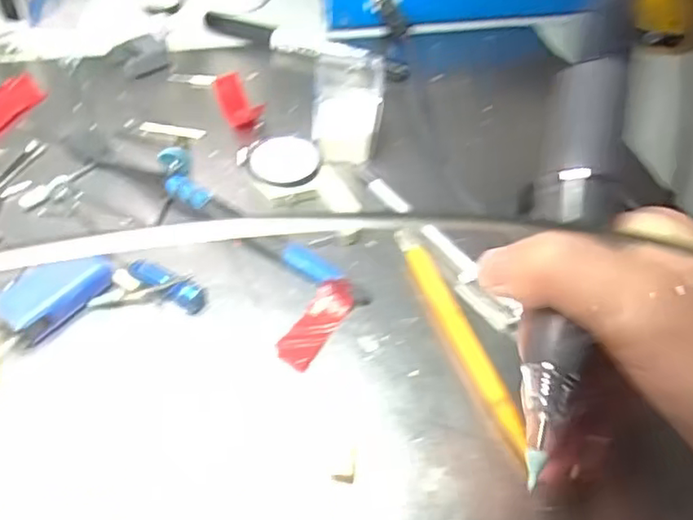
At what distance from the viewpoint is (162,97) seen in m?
0.375

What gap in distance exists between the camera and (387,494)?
0.751 ft

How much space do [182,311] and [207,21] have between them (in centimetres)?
23.2

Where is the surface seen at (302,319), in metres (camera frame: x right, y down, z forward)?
(-0.019, 0.026, 0.274)

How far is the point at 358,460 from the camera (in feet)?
0.774

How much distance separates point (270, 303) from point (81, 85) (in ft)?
0.652

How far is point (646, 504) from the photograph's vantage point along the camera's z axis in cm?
25.4

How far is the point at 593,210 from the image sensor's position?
204mm

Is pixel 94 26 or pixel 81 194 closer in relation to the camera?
pixel 81 194

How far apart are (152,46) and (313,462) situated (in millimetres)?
274

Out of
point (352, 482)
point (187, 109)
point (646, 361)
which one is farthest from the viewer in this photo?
point (187, 109)

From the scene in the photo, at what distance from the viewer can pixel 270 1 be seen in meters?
0.454

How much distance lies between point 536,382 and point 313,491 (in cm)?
9.2

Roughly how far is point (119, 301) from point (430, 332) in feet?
0.451

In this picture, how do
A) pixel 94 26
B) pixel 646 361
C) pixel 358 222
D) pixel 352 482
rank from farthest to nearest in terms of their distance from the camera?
pixel 94 26, pixel 358 222, pixel 352 482, pixel 646 361

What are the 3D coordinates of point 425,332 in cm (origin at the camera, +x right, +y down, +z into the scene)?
(3.5, 3.2, 27.4)

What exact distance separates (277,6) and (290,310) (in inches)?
10.49

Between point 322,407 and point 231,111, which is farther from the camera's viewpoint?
point 231,111

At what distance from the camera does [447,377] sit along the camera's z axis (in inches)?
10.25

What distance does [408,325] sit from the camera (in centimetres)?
27.6

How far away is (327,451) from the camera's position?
0.237 metres

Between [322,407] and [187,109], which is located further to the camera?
[187,109]

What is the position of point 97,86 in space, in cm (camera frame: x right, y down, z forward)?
(-15.0, -10.4, 37.4)
